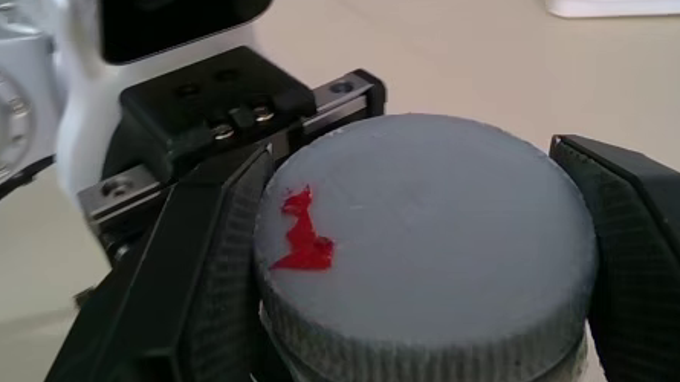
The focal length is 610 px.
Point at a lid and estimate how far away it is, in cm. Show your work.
Location: (430, 252)
Edges: (257, 257), (596, 257)
Size in pixels = 596 - 257 = 339 px
Physical size ≈ 4.4 cm
Depth = focal length * physical size / size in pixels = 610 * 4.4 / 339 = 7.9 cm
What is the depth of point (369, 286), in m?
0.076
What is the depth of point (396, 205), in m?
0.087
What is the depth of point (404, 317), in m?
0.072
